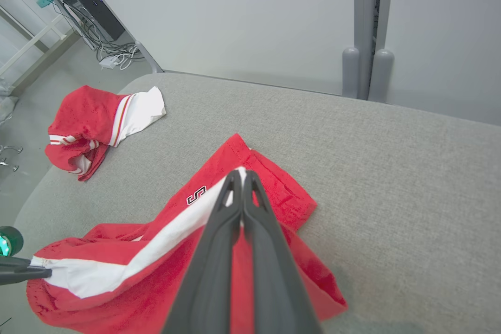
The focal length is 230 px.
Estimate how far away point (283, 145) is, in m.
0.286
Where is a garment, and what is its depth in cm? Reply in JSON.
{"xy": [100, 116], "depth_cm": 41.8}
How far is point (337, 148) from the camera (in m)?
0.260
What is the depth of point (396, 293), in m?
0.171
